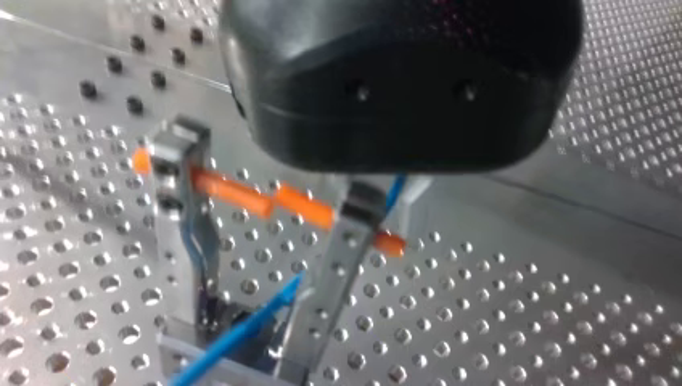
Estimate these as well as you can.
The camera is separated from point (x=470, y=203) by 12.5 inches.
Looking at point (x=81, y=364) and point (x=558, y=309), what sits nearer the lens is point (x=81, y=364).
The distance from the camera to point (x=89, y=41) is 13.3 inches.
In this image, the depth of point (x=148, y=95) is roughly 12.4 inches.
